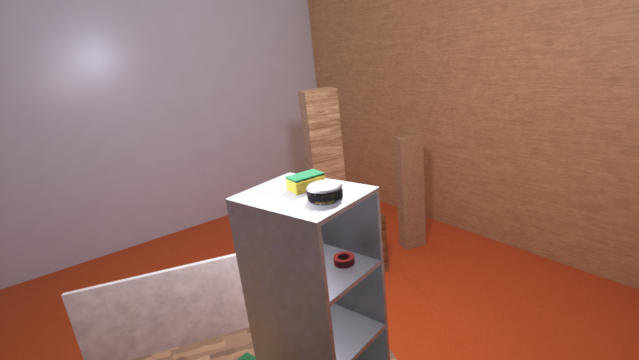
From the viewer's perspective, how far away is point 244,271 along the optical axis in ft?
3.533

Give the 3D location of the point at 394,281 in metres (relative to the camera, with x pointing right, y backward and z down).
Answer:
(0.525, -2.845, 0.704)

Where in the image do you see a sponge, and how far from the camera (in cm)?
(302,181), 99.9 cm

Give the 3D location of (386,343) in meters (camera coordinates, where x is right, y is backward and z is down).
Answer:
(0.187, -1.129, 0.453)

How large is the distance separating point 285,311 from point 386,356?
351mm

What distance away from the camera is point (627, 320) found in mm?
2242

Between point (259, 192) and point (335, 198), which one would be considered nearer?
point (335, 198)

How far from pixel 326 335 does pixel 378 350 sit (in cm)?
30.8

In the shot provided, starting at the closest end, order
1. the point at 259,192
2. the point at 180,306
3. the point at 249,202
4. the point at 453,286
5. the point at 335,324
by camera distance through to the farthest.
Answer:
the point at 249,202 < the point at 259,192 < the point at 335,324 < the point at 180,306 < the point at 453,286

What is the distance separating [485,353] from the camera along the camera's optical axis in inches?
83.46

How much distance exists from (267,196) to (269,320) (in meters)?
0.329

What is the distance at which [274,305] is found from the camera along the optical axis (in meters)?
1.031

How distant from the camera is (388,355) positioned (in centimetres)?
114.4

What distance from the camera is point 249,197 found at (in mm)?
1024

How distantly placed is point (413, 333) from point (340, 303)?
51.68 inches

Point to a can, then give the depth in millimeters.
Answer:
(324, 192), 907 millimeters

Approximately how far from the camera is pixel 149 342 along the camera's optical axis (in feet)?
5.548

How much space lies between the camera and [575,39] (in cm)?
240.6

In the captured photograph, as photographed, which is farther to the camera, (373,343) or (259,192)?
(373,343)
